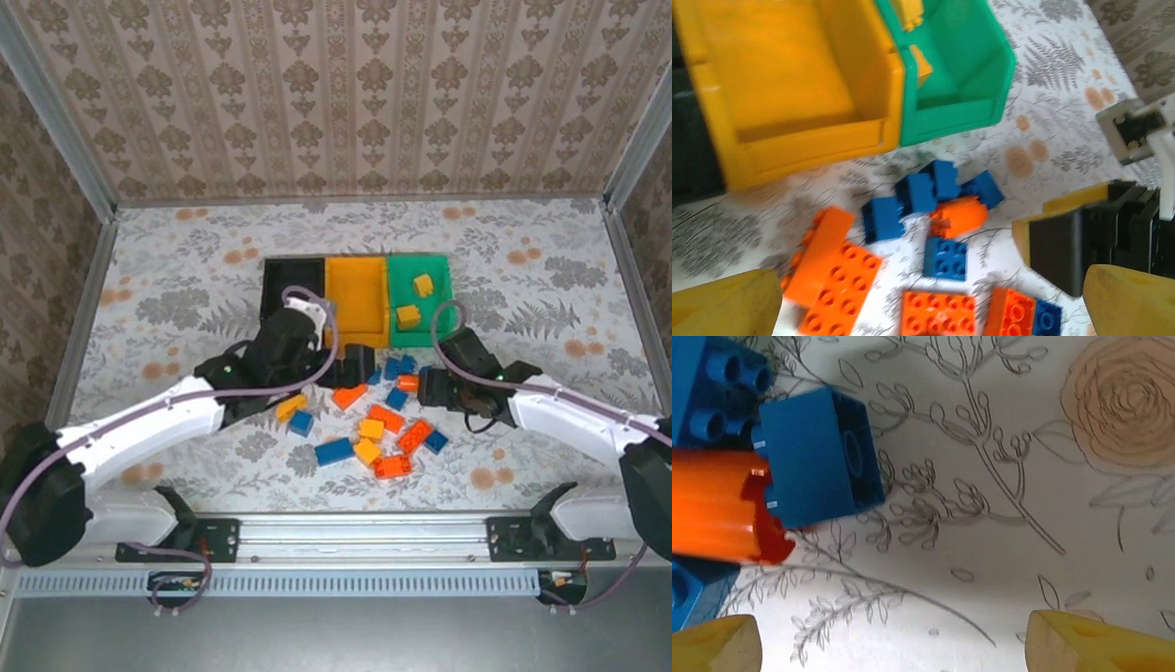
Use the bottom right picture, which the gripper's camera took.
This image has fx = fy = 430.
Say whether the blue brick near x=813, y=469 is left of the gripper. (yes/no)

Yes.

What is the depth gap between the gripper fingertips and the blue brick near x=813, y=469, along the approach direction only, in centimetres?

Close to 2.4 cm.

